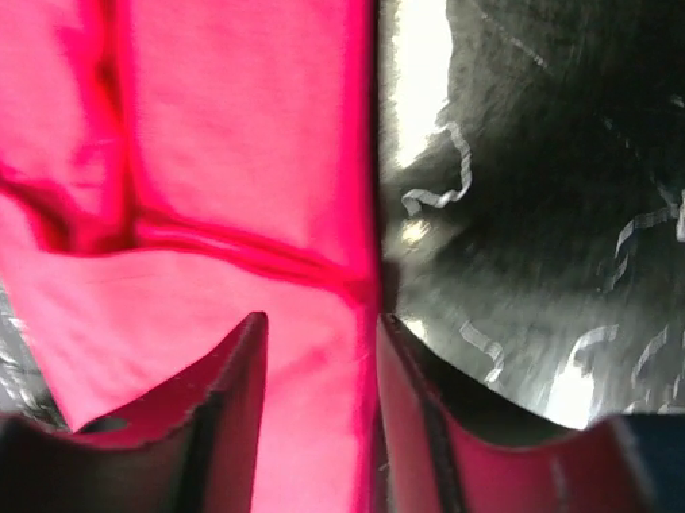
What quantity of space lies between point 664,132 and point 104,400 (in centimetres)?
30.1

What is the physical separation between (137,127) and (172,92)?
2.2 cm

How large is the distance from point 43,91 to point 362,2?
0.129m

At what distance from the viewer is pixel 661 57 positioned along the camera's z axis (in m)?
0.098

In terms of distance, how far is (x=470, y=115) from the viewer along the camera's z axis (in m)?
0.123

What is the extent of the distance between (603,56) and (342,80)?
0.193ft

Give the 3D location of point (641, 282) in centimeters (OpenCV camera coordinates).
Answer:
(6.9, 0.6, 12.3)

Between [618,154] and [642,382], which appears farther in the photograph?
[642,382]

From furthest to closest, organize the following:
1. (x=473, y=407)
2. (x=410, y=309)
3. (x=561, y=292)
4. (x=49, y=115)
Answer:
(x=49, y=115)
(x=410, y=309)
(x=561, y=292)
(x=473, y=407)

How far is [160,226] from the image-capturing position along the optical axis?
191 millimetres

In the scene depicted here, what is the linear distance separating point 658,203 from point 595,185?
0.042ft

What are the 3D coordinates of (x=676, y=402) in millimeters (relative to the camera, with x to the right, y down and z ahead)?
(84, 37, 134)

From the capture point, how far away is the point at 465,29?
0.372 feet

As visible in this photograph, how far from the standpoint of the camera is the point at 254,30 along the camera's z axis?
0.138m

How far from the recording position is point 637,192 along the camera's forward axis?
4.46 inches

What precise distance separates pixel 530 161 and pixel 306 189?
6.2 cm

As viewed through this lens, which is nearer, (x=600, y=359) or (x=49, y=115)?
(x=600, y=359)

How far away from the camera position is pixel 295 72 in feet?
0.453

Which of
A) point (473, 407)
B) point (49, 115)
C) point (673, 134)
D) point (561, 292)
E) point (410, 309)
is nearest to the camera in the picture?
point (473, 407)

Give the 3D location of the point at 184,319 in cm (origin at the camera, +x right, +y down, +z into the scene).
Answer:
(-6.3, 2.5, 21.0)

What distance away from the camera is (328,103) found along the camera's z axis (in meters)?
0.138

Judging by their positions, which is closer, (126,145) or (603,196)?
(603,196)

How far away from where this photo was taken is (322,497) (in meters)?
0.224
